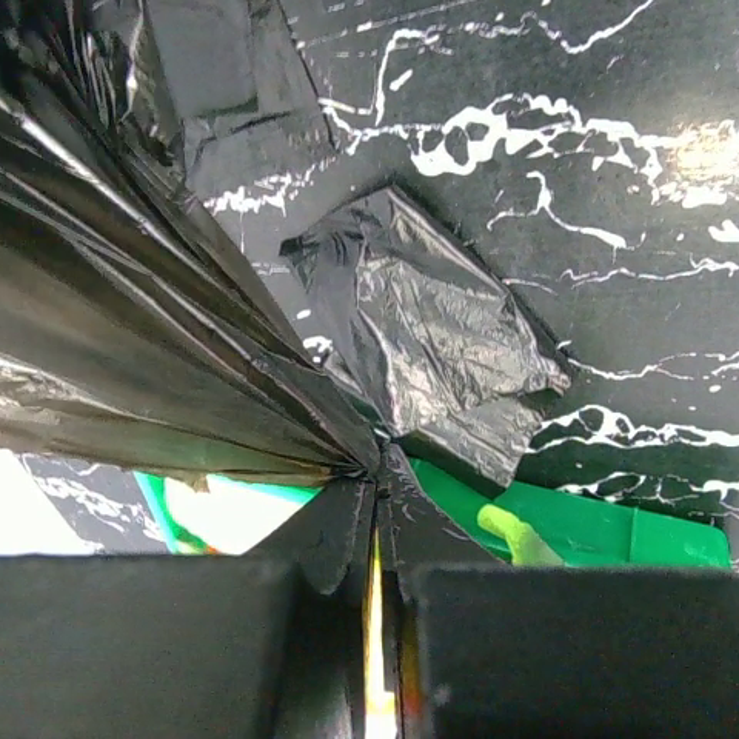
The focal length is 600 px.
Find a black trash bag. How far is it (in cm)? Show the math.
Position in the image: (445, 362)
Opposite edges: (309, 231), (529, 439)
Apparent span = sqrt((529 - 309)^2 + (439 - 231)^2) = 303 px
Real span: about 16.3 cm
Depth = focal length * real span / apparent span = 600 * 16.3 / 303 = 32.3 cm
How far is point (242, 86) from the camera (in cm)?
27.6
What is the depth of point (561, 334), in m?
0.29
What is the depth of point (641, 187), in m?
0.24
